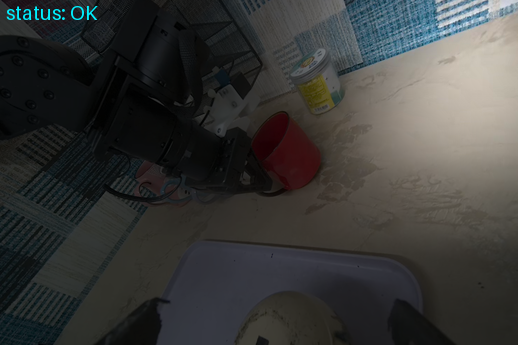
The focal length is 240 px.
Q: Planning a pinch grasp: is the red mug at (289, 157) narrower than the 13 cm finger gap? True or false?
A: True
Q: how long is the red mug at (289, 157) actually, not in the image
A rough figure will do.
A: ~12 cm
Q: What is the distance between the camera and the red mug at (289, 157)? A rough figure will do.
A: ~34 cm
